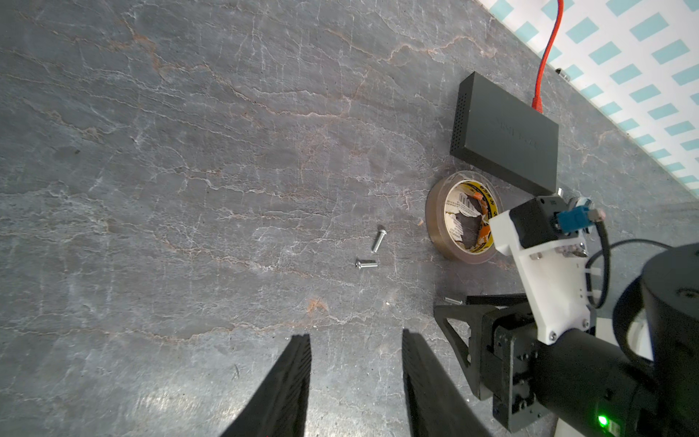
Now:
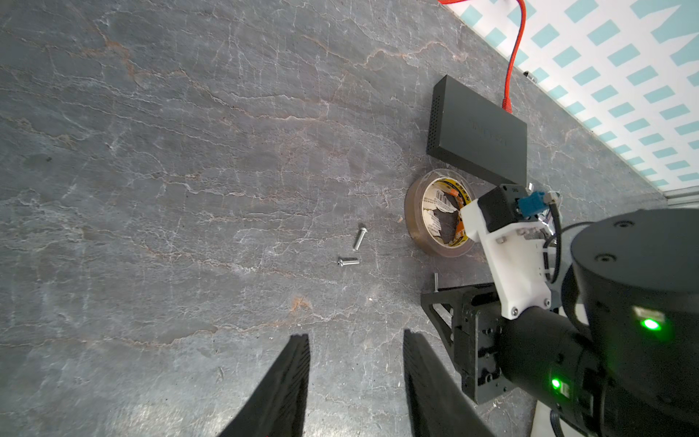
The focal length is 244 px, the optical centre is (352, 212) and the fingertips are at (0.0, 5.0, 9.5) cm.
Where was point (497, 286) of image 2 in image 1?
[533, 306]
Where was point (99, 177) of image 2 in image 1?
[124, 171]
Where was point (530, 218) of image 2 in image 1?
[570, 234]
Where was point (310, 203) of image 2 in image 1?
[329, 203]
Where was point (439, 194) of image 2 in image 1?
[463, 197]
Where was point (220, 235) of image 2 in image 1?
[239, 233]
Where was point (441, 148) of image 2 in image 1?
[466, 149]
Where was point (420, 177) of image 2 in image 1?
[443, 179]
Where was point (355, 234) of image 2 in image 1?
[374, 236]
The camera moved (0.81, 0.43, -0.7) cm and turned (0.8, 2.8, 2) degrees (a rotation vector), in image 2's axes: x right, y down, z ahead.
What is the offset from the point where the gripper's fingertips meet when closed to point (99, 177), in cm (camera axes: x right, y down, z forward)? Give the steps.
Same point in image 1: (124, 171)
Lens distortion: small
Without the rotation = (124, 171) rotated by (-0.8, -2.8, -2) degrees = (100, 181)
Parallax in y = 181 - 177 = 4 px, too small to triangulate
Depth ~ 18.6 cm
Right of the camera ~ -19.4 cm
Down from the camera ~ -2.5 cm
From the fingertips = (right, down, depth) - fingertips = (-19.4, -2.5, 18.6) - (0.0, 5.0, 9.5) = (-19.4, -7.5, 9.1) cm
If I closed now, would that point be between the fingertips? no
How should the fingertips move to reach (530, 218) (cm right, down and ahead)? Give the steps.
Same point in image 1: (570, 234)
Lens distortion: small, but non-square pixels can throw off triangulation
Depth ~ 19.3 cm
Right of the camera = (x - centre x) * depth / focal length = (530 - 352) * 19.3 / 244 = 14.1 cm
Down from the camera = (y - centre y) * depth / focal length = (218 - 212) * 19.3 / 244 = 0.5 cm
From the fingertips = (right, down, depth) - fingertips = (14.1, 0.5, 19.3) - (0.0, 5.0, 9.5) = (14.1, -4.5, 9.8) cm
If I closed now, would that point be between the fingertips? no
